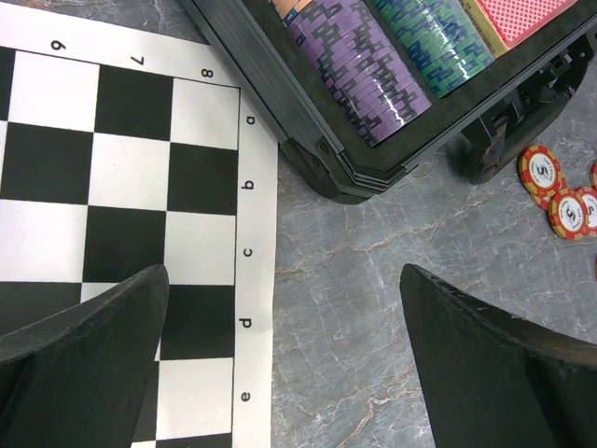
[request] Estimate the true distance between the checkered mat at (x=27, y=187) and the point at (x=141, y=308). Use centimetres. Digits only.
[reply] 11.0
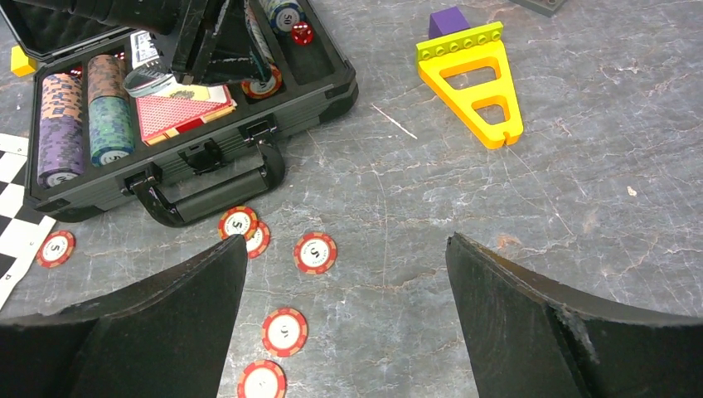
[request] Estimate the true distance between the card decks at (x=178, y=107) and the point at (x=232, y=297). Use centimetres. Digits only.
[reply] 27.5
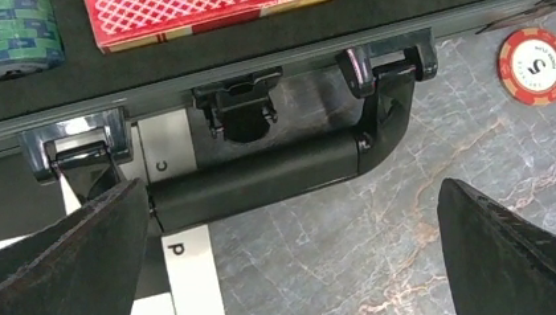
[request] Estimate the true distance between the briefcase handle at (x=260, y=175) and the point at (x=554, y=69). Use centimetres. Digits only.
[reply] 16.1
